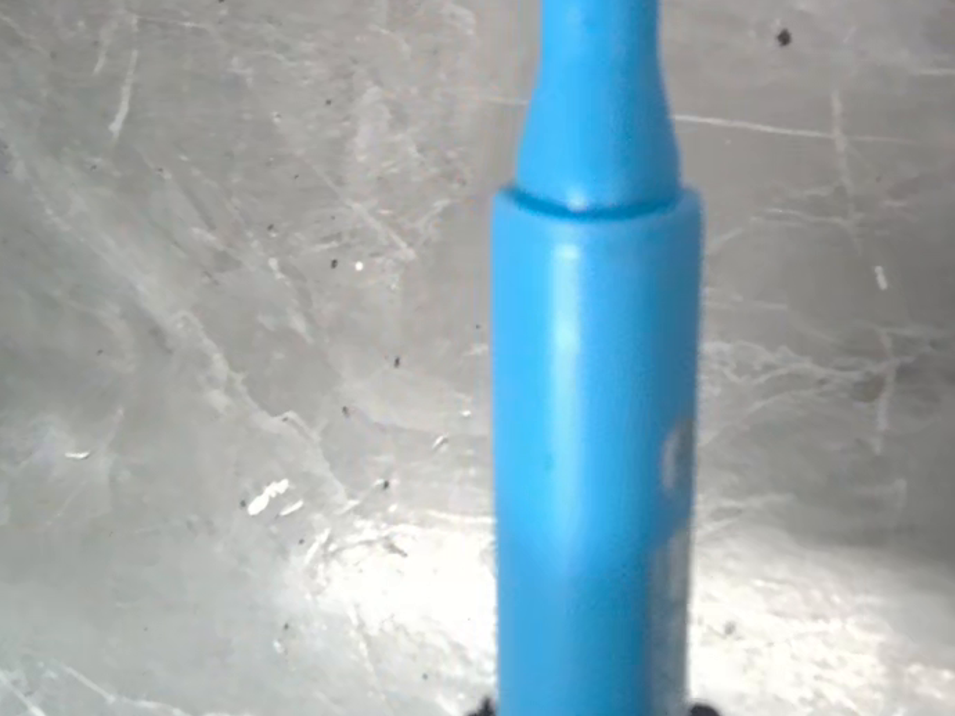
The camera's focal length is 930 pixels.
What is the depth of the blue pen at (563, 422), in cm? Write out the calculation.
Real span ≈ 1.3 cm
Edges: (493, 422), (692, 422)
Span in pixels = 692 − 493 = 199 px
Distance from the camera = focal length × real span ÷ span in pixels = 930 × 1.3 ÷ 199 = 6.1 cm
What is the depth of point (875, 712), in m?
0.16
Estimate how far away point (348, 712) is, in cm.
19.7
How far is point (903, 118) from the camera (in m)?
0.16
